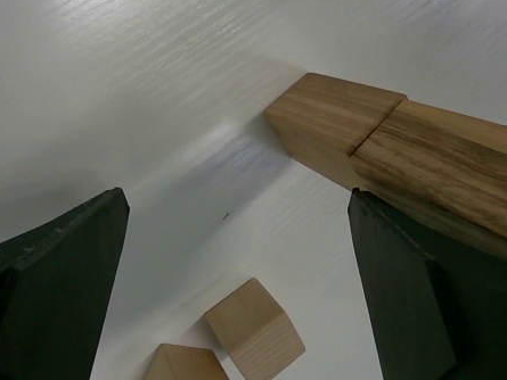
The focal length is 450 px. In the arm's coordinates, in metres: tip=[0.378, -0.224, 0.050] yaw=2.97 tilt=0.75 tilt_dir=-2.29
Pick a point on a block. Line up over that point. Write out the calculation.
Block: at (250, 324)
Where the gripper would land: (194, 166)
Gap right in the image ≈ 0.016 m
Gap up in the image ≈ -0.070 m
Image right, in the arm's axes = (cos(yaw), sin(yaw)) = (cos(2.97), sin(2.97)) = (-0.985, 0.171)
Image up, in the arm's axes = (-sin(yaw), cos(yaw)) = (-0.171, -0.985)
Move = gap right * image right + gap up * image up = 0.016 * (-0.985, 0.171) + (-0.070) * (-0.171, -0.985) = (-0.004, 0.072) m
Goal = tip + move = (0.378, -0.224) + (-0.004, 0.072) = (0.374, -0.152) m
Length of the move = sqrt((-0.004)^2 + 0.072^2) = 0.072 m
Lined up before moving (within 0.02 m)? 0.072 >= 0.02, so no
